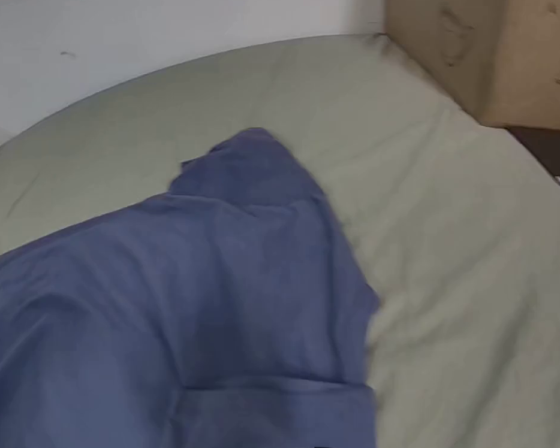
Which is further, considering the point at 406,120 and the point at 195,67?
the point at 195,67

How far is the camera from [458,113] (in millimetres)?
528

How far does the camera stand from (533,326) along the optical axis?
248mm

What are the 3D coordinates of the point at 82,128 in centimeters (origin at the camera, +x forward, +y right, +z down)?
(75.4, -48.2, -26.1)

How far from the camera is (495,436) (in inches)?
7.44

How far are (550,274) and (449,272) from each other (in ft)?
0.403

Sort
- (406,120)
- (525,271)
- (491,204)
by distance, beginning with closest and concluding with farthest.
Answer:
(525,271) → (491,204) → (406,120)

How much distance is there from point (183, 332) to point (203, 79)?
66.9cm

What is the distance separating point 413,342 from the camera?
10.22 inches

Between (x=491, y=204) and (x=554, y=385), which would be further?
(x=491, y=204)

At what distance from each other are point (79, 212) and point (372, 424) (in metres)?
0.502

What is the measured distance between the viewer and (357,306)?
28.8 cm

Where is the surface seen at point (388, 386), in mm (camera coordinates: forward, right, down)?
(237, 86, 126)

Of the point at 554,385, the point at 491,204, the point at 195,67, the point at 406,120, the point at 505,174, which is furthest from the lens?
the point at 195,67

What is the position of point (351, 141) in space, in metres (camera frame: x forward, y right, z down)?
(0.481, 0.099, -0.121)

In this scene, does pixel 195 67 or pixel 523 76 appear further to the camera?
pixel 195 67

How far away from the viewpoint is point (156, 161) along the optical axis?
532 millimetres

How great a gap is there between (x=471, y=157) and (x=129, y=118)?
2.198 feet

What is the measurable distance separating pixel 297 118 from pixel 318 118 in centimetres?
3.4

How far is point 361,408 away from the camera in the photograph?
224 millimetres

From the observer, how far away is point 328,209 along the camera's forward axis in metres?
0.368

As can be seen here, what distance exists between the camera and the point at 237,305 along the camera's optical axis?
11.73 inches
